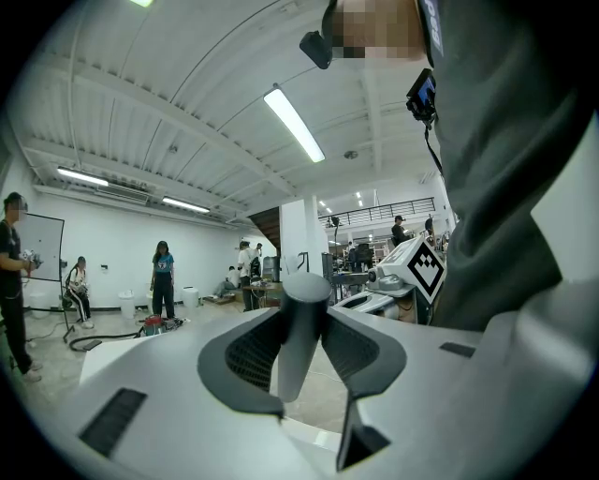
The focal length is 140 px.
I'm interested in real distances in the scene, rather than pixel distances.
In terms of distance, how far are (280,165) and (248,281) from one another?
248.0 cm

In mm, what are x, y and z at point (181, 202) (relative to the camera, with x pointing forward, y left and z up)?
(2667, 2756, 849)

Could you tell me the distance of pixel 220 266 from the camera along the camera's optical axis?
186.22 inches

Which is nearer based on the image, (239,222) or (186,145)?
(186,145)

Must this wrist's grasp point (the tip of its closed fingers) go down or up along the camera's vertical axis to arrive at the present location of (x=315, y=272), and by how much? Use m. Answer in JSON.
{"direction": "down", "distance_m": 0.648}

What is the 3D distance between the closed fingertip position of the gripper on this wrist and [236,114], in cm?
219.2

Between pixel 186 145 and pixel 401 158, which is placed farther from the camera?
pixel 401 158

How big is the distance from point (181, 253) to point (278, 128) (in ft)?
14.159

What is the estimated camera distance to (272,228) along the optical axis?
4.865 meters

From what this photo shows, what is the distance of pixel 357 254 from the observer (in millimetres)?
3372

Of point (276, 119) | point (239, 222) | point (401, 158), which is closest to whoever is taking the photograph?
point (276, 119)

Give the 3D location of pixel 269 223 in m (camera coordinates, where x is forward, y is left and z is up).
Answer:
(4.712, 1.045, 0.540)

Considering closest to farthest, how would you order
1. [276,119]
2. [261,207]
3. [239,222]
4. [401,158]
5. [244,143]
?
[276,119], [244,143], [401,158], [261,207], [239,222]

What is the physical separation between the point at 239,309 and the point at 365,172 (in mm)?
4389

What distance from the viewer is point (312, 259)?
302.8 centimetres

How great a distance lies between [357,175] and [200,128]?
111.66 inches

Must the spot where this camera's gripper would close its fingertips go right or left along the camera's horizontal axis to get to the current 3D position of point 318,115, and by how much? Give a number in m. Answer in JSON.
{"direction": "right", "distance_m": 0.235}

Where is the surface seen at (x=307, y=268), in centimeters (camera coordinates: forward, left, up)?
(353.6, -19.1, -73.9)

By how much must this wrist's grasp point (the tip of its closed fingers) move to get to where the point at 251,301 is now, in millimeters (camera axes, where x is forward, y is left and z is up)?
(2770, 1077, -1310)

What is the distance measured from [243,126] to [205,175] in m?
1.529

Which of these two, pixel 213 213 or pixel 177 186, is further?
pixel 213 213

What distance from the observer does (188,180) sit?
2486 millimetres

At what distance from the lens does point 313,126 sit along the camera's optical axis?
165.8cm

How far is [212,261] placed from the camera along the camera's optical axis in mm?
4515

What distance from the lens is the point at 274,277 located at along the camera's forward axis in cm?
469.2

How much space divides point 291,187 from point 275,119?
1781mm

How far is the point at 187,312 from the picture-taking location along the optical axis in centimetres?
273.3
